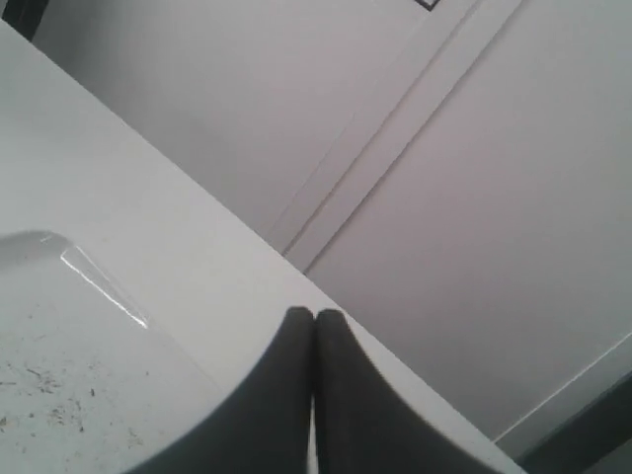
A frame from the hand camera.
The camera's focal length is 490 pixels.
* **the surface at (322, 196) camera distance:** 39.9 in.
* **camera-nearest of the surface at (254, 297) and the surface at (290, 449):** The surface at (290, 449).
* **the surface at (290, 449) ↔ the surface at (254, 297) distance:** 18.1 in.
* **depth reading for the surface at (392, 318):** 39.9 in.
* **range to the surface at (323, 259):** 40.9 in.
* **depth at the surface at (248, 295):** 20.2 in.
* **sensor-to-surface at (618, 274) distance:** 34.5 in.
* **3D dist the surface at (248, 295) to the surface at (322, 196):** 20.7 in.
